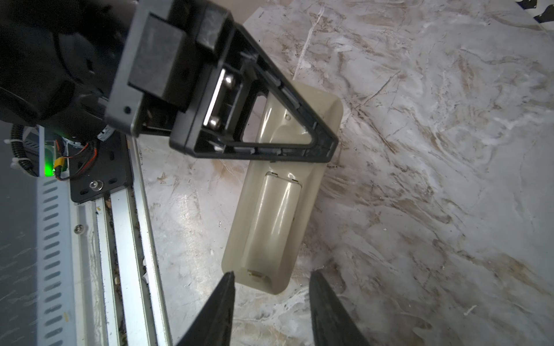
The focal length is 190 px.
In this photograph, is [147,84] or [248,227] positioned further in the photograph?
[248,227]

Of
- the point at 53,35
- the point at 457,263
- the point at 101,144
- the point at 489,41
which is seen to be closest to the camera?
the point at 53,35

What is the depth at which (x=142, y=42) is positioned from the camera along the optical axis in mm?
77

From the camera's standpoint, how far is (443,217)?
24.2 cm

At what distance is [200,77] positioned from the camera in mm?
96

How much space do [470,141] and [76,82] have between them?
0.427 meters

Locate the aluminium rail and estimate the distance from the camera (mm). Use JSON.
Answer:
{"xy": [125, 239], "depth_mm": 236}

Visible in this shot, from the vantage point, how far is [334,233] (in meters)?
0.236

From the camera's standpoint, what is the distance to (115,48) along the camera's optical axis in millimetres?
99

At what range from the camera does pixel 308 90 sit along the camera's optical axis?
0.388 feet

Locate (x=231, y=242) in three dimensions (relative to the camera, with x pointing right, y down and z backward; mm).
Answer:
(-28, 45, -132)

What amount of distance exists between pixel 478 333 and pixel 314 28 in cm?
44.3

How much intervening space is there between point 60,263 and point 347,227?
0.340m

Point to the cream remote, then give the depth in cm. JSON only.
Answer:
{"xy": [278, 195], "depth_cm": 12.1}

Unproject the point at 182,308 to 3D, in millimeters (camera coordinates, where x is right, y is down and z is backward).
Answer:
(-99, 141, -213)

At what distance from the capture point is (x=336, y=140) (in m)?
0.111

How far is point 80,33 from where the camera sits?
0.099 metres

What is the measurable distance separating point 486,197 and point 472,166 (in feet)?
0.131

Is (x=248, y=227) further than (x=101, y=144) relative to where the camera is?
No
